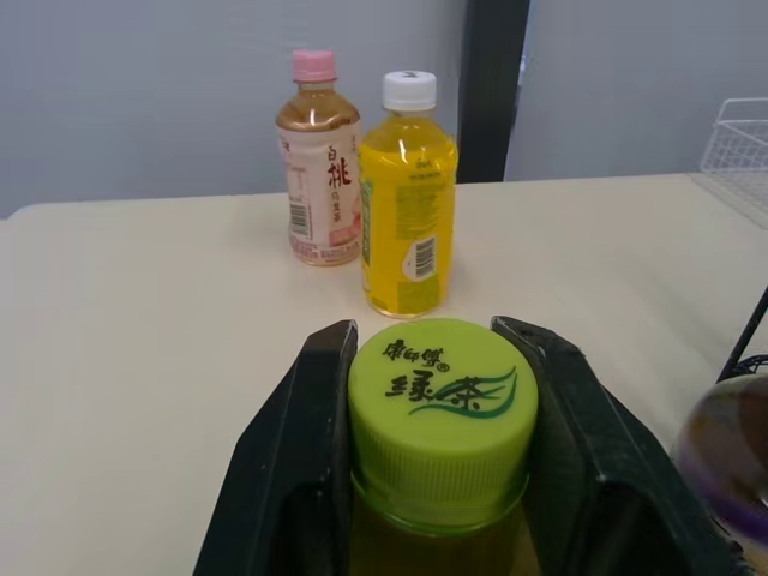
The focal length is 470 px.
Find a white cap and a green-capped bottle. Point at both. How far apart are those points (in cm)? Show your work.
White cap: pixel (409, 90), depth ≈ 25.9 cm
Green-capped bottle: pixel (444, 395), depth ≈ 7.1 cm
Gap in the image plane ≈ 12.5 cm
Depth gap = 25.9 - 7.1 = 18.8 cm
Straight-line distance = √(gap in the image plane² + depth gap²) = √(12.5² + 18.8²) = 22.6 cm
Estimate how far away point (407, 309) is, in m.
0.323
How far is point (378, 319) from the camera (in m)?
0.331
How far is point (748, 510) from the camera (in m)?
0.101
